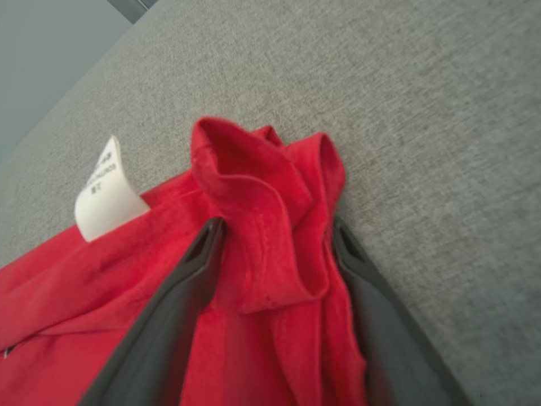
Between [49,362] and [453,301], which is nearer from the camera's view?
[453,301]

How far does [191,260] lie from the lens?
0.276 ft

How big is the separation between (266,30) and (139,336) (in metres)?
0.14

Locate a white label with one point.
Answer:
[109, 192]

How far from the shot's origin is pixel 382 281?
0.07 meters

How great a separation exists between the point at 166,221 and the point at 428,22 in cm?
12.4

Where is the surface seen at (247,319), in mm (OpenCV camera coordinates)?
(-7, 38, 90)

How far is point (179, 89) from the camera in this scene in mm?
156

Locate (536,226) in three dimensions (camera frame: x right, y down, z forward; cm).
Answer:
(6.8, 0.6, 7.0)

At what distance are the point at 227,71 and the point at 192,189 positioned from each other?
0.07 metres

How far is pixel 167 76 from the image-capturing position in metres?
0.17

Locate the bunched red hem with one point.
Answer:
(264,169)

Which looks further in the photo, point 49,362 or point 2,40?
point 2,40

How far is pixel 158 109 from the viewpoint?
6.28 inches

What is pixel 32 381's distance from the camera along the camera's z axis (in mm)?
129

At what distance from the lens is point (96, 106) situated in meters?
0.21

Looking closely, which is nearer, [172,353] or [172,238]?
[172,353]

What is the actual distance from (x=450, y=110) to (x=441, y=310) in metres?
0.06

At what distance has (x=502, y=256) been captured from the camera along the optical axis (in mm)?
72
